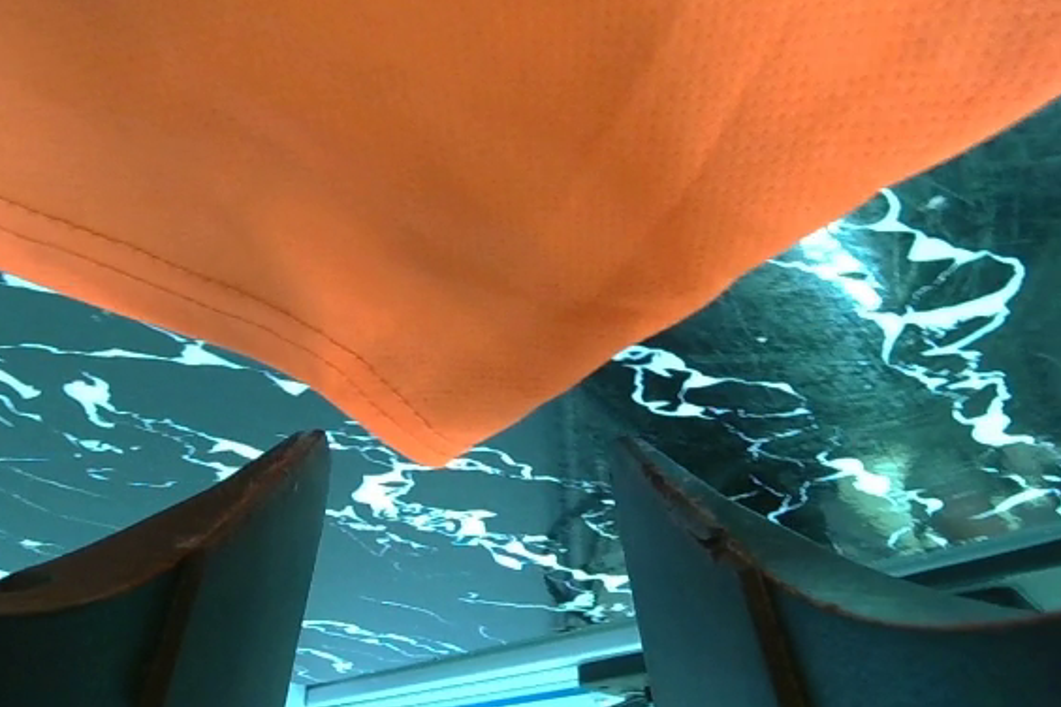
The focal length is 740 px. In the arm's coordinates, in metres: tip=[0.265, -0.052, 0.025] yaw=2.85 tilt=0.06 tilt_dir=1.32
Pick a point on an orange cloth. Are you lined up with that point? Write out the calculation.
Orange cloth: pixel (414, 149)
Spot straight below the gripper: (469, 417)
Gap right in the picture ≈ -0.009 m
Gap up in the picture ≈ 0.063 m
Picture right, in the arm's axes = (cos(yaw), sin(yaw)) = (cos(2.85), sin(2.85)) = (-0.958, 0.287)
Picture up, in the arm's axes = (-sin(yaw), cos(yaw)) = (-0.287, -0.958)
Move = gap right × picture right + gap up × picture up = -0.009 × (-0.958, 0.287) + 0.063 × (-0.287, -0.958) = (-0.009, -0.063) m
New position = tip + move = (0.265, -0.052) + (-0.009, -0.063) = (0.256, -0.115) m
Length of the move = √((-0.009)² + (-0.063)²) = 0.064 m
Lined up (within 0.02 m)? 0.064 ≥ 0.02, so no
